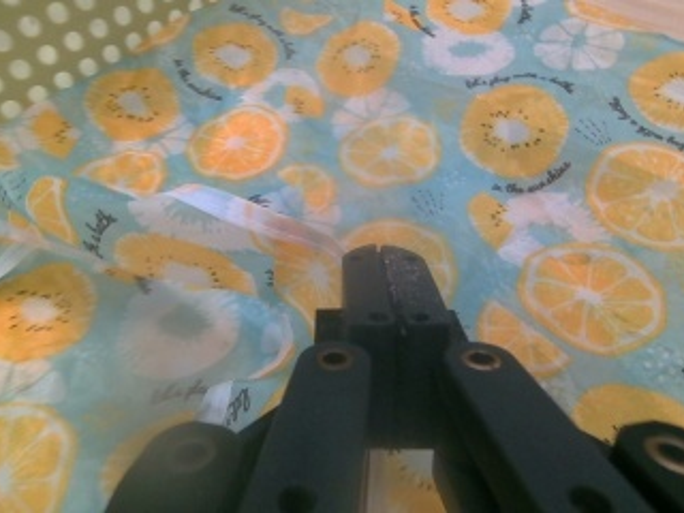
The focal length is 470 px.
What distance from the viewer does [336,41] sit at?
0.263 metres

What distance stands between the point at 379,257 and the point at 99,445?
11.5 centimetres

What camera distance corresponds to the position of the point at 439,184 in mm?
211

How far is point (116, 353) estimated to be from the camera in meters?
0.173

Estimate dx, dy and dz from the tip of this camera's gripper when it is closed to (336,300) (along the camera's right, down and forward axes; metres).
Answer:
(-0.010, 0.011, 0.067)

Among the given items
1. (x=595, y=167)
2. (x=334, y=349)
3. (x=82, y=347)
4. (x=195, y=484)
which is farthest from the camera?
(x=595, y=167)

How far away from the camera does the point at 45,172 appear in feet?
0.725

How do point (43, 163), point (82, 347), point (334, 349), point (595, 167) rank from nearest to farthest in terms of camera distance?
1. point (334, 349)
2. point (82, 347)
3. point (595, 167)
4. point (43, 163)

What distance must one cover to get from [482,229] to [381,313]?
4.90 inches

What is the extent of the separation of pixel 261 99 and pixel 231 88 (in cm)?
2.0

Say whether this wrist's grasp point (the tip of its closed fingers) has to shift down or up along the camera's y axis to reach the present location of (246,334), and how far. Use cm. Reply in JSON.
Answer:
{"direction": "down", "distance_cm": 2.3}

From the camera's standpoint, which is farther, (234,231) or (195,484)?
(234,231)

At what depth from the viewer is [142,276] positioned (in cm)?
19.2

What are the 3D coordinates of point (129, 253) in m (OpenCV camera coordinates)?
(-0.092, -0.001, 0.199)

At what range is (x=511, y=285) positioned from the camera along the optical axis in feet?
0.584

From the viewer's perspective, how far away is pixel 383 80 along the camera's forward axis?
24.5 cm

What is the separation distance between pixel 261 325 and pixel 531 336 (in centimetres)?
9.9

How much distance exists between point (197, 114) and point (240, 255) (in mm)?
101

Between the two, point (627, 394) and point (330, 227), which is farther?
point (330, 227)

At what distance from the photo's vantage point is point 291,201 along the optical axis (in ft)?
0.696

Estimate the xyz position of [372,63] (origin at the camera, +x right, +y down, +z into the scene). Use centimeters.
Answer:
(1.7, -10.4, 24.9)

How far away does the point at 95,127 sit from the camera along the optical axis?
240 mm

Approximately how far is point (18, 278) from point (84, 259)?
0.026 metres

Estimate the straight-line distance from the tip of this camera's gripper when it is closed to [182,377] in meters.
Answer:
0.094

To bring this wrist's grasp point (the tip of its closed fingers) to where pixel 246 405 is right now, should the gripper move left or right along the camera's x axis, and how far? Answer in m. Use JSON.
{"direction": "left", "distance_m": 0.041}

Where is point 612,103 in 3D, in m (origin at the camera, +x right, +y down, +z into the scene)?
(0.122, -0.069, 0.210)

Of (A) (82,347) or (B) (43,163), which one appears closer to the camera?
(A) (82,347)
